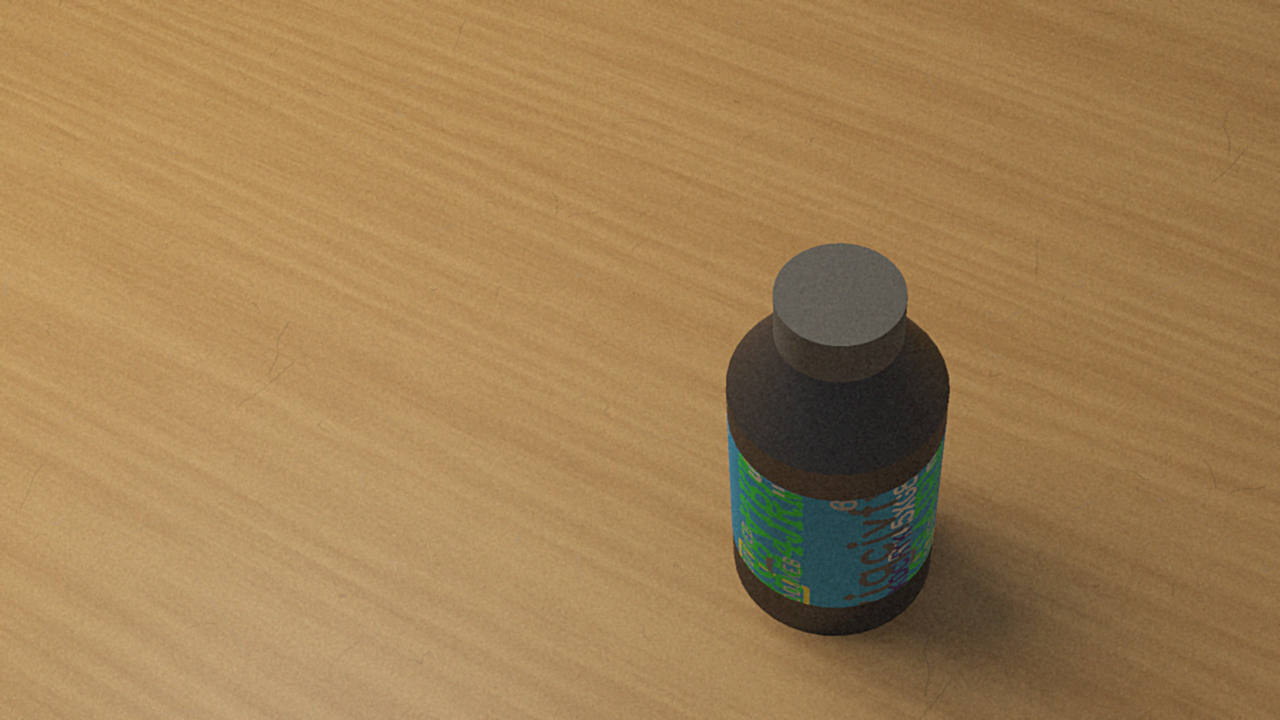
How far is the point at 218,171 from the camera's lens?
0.586 meters

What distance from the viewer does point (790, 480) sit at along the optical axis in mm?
413

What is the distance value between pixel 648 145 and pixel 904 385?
20.0 cm

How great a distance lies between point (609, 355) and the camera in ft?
1.731

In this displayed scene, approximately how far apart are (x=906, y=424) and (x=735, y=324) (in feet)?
0.432

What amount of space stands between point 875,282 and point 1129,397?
14.1 centimetres

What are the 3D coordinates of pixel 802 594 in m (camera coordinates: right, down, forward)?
(0.041, 0.059, 0.451)

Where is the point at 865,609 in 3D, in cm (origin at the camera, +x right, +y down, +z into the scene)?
(5.8, 6.4, 45.6)

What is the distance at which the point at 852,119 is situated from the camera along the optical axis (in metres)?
0.581

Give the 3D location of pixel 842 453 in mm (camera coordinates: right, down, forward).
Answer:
(46, 21, 404)

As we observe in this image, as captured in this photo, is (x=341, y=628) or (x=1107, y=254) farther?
(x=1107, y=254)

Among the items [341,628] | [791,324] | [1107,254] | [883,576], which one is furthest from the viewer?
[1107,254]

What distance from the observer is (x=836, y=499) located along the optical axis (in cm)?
41.4

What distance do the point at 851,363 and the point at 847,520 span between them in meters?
0.047

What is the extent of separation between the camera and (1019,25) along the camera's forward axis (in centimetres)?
60.3

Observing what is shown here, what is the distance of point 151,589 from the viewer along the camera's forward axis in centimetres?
48.8

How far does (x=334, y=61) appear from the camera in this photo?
0.615m

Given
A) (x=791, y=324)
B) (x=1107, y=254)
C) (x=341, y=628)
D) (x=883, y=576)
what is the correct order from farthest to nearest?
(x=1107, y=254), (x=341, y=628), (x=883, y=576), (x=791, y=324)

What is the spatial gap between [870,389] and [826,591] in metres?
0.070

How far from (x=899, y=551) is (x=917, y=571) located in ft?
0.068

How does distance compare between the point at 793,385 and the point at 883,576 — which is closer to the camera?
the point at 793,385

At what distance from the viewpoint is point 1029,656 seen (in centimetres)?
45.8

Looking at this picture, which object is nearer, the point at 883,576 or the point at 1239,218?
the point at 883,576
